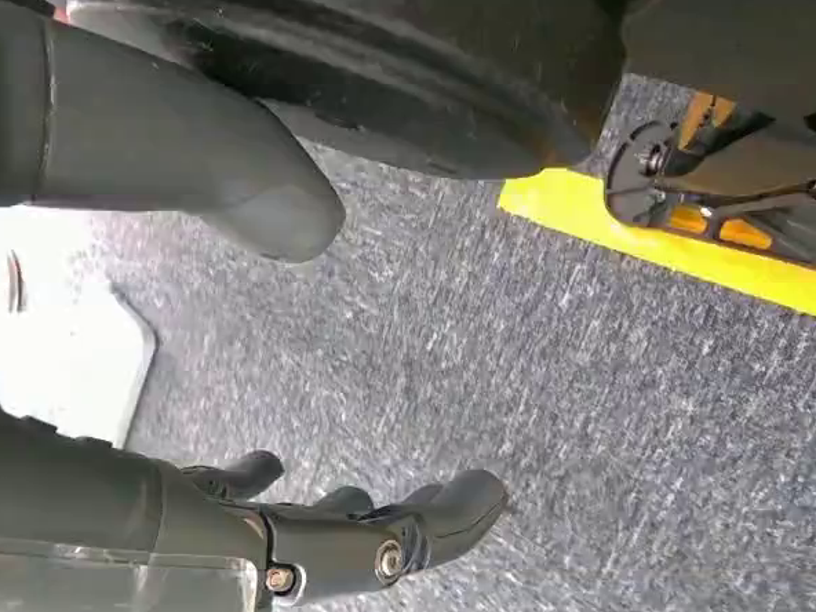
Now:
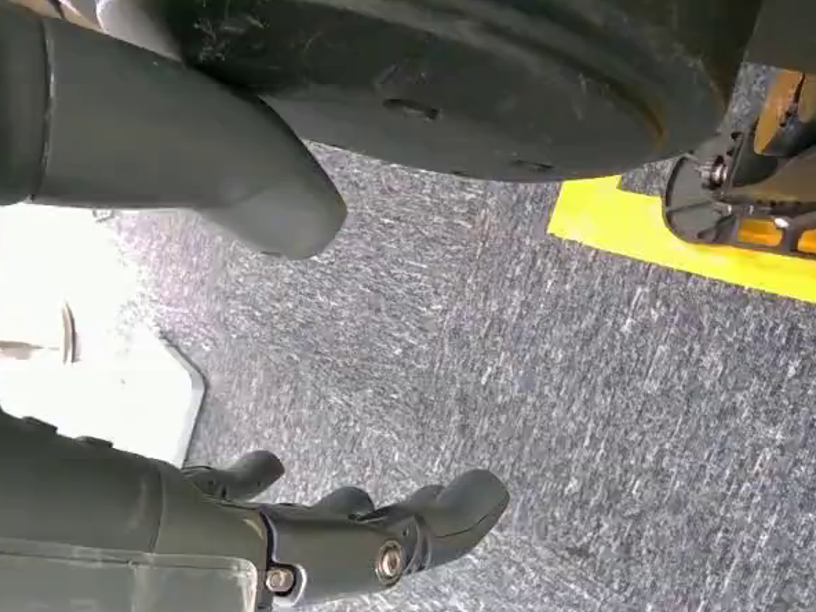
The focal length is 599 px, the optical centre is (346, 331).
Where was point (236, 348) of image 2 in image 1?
[189, 304]
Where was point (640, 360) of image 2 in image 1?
[574, 333]
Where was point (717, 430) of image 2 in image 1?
[637, 401]
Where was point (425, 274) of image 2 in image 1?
[378, 241]
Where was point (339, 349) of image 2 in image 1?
[292, 310]
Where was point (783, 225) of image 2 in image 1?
[707, 214]
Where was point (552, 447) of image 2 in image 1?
[489, 411]
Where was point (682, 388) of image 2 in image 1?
[610, 360]
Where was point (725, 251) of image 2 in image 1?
[657, 235]
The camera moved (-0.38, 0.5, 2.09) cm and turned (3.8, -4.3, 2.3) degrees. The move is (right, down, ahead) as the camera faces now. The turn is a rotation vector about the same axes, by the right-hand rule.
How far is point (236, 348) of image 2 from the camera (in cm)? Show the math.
Match in image 1: (189, 304)
Lens distortion: small
Without the rotation = (189, 304) rotated by (-3.8, 4.3, -2.3) degrees = (236, 349)
Shift in y = 349 − 348 = 1 px, too small to triangulate
Depth by eye ≈ 127.3 cm
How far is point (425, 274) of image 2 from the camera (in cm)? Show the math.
Match in image 1: (378, 241)
Lens distortion: small
Without the rotation = (378, 241) rotated by (-3.8, 4.3, -2.3) degrees = (420, 279)
Shift in x = 420 − 425 = -5 px, too small to triangulate
Depth by eye ≈ 89.5 cm
